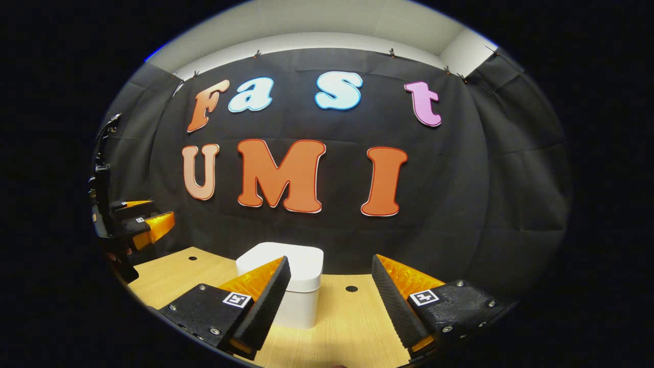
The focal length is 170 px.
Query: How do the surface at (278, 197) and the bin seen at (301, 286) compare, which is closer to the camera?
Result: Should be the bin seen at (301, 286).
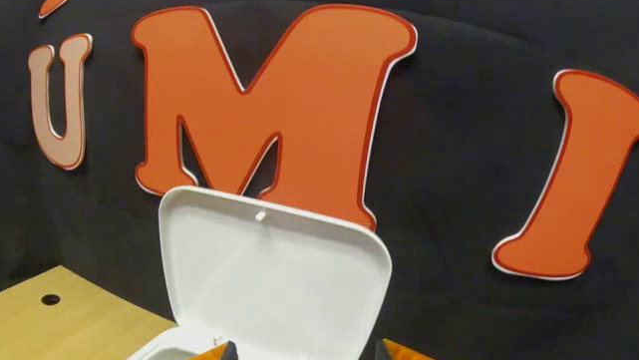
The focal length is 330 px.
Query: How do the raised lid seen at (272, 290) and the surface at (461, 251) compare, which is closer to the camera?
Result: Should be the raised lid seen at (272, 290).
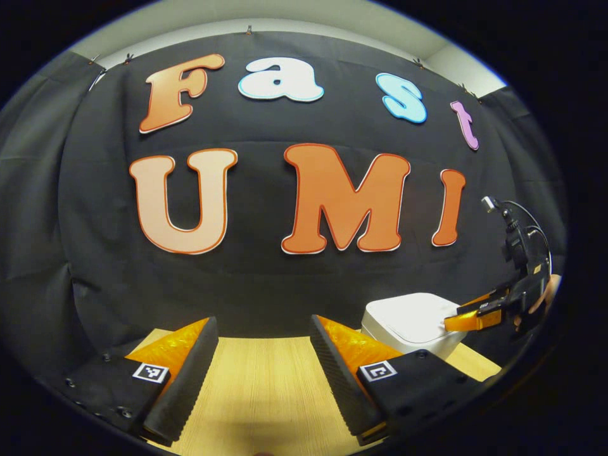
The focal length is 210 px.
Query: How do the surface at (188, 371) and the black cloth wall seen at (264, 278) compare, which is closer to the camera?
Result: Should be the surface at (188, 371).
